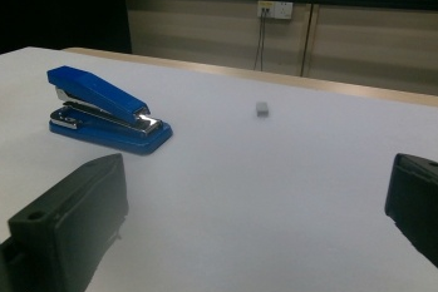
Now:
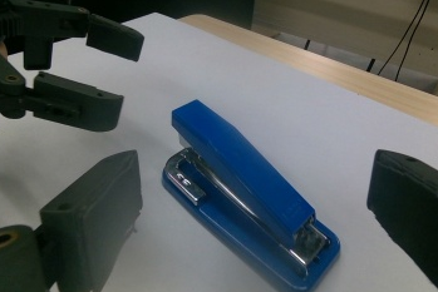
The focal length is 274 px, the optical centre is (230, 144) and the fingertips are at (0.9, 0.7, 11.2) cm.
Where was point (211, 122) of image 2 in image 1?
[76, 72]
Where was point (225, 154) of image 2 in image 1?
[86, 84]
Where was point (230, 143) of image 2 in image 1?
[89, 79]
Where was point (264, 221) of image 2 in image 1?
[117, 116]
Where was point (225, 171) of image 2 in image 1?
[86, 94]
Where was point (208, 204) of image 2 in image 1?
[87, 127]
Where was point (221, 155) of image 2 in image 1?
[83, 85]
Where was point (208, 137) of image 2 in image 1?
[74, 78]
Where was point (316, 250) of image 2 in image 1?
[153, 126]
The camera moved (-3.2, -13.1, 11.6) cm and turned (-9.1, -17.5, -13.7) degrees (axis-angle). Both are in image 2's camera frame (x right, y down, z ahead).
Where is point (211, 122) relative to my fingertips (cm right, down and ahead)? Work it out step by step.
In image 1: (76, 72)
Lens distortion: small
With the camera's turn undone = (76, 72) rotated by (9.1, 17.5, 13.7) degrees = (191, 10)
Disparity in y = 10 - 122 = -112 px
Pixels from centre = 10 - 144 = -134 px
Depth = (focal length · move down - pixels from centre · move ahead) / disparity = (274 · (-13.1) - (-134) · 11.6) / (-112) = (-3589.4 - (-1554.4)) / (-112) = -2035 / (-112) = 18.2 cm
Right of the camera = (x - centre x) · depth / focal length = (211 - 230) · 18.2 / 274 = -1.3 cm
Down from the camera = (y - centre y) · depth / focal length = (122 - 144) · 18.2 / 274 = -1.5 cm
Offset = (right, down, depth) - fingertips = (-1.3, -1.5, 18.2) - (0.9, 0.7, 11.2) = (-2.2, -2.2, 7.0) cm
Would closing now pinch that exact spot? no
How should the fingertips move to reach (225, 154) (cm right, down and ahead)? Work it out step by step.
In image 1: (86, 84)
Lens distortion: small
With the camera's turn undone = (86, 84) rotated by (9.1, 17.5, 13.7) degrees = (197, 23)
Disparity in y = 23 - 154 = -131 px
Pixels from centre = 23 - 144 = -121 px
Depth = (focal length · move down - pixels from centre · move ahead) / disparity = (274 · (-13.1) - (-121) · 11.6) / (-131) = (-3589.4 - (-1403.6)) / (-131) = -2185.8 / (-131) = 16.7 cm
Right of the camera = (x - centre x) · depth / focal length = (225 - 230) · 16.7 / 274 = -0.3 cm
Down from the camera = (y - centre y) · depth / focal length = (154 - 144) · 16.7 / 274 = 0.6 cm
Offset = (right, down, depth) - fingertips = (-0.3, 0.6, 16.7) - (0.9, 0.7, 11.2) = (-1.2, -0.1, 5.5) cm
Would closing now pinch that exact spot? no
